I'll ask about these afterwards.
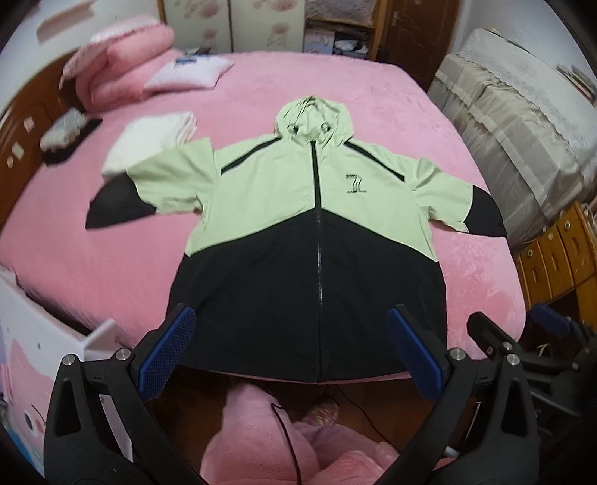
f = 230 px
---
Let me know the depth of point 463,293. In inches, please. 19.2 inches
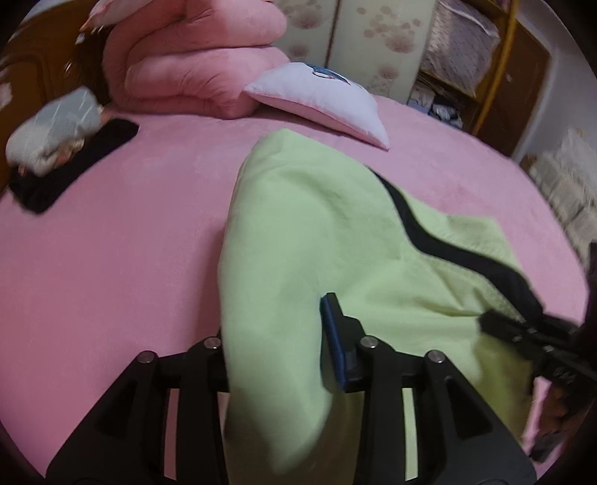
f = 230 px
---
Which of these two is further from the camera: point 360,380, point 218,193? point 218,193
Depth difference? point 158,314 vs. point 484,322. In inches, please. 3.6 inches
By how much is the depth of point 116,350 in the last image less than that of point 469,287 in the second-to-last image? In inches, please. 11.5 inches
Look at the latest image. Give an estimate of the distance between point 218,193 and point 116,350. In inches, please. 12.3 inches
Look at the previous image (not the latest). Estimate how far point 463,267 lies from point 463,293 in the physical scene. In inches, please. 3.2 inches
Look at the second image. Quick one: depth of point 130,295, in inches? 10.0 inches
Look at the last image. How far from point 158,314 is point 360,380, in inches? 10.7 inches
